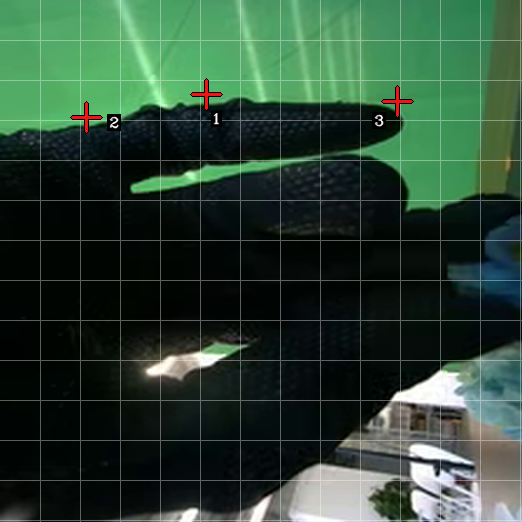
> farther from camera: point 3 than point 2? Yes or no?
No.
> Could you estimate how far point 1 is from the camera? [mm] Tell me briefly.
Roughly 538 millimetres.
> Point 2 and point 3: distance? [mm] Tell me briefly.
Straight line: 380 millimetres.
